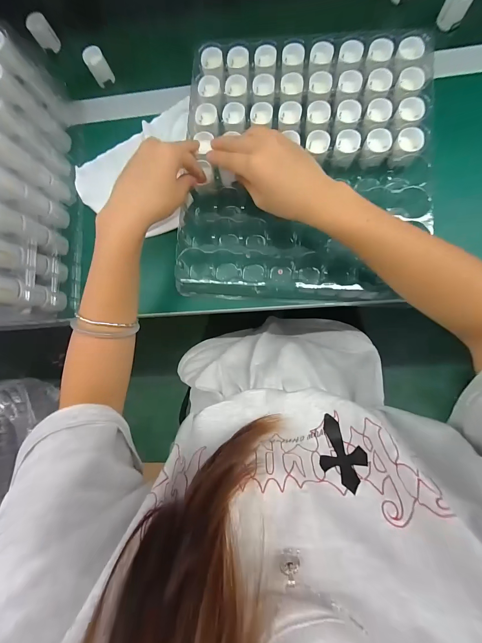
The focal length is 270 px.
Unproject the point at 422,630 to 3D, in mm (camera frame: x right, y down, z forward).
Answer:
(89, 151, 133)

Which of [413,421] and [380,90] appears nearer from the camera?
[413,421]

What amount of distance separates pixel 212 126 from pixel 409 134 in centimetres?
24.5

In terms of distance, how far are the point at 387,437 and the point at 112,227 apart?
299mm

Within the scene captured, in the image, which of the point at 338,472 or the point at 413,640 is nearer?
the point at 413,640

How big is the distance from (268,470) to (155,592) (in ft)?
0.347

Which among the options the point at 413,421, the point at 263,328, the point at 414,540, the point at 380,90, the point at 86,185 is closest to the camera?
the point at 414,540

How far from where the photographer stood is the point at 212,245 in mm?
365

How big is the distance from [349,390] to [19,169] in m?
0.505

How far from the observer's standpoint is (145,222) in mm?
271

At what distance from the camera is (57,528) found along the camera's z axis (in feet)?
0.523

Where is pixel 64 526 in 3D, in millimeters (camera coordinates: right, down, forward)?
(-105, 122, 162)

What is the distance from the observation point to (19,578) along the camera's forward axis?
138mm

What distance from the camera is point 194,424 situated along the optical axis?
0.953ft

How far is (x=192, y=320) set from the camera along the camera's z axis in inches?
20.22

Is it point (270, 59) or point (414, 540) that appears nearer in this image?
point (414, 540)

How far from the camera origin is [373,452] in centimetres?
21.9

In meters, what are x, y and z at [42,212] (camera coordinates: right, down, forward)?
(-0.254, -0.139, 0.349)

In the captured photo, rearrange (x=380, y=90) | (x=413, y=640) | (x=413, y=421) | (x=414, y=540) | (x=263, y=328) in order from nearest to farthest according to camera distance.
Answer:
(x=413, y=640) → (x=414, y=540) → (x=413, y=421) → (x=380, y=90) → (x=263, y=328)

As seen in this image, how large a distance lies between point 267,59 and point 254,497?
50.6 centimetres

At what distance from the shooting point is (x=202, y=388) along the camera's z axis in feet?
1.372

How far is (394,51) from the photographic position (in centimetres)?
34.1

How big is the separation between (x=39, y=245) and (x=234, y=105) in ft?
1.009
